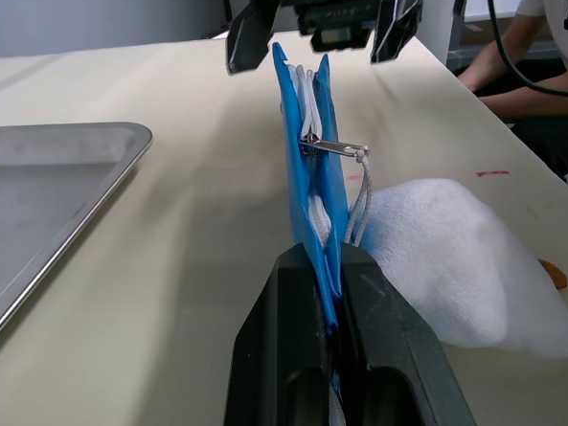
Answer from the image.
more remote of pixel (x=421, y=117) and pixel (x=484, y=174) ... Pixel (x=421, y=117)
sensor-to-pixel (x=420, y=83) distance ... 0.380m
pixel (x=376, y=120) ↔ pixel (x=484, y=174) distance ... 0.108m
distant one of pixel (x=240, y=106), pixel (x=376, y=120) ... Pixel (x=240, y=106)
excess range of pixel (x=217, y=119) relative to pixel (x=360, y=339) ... 0.290m
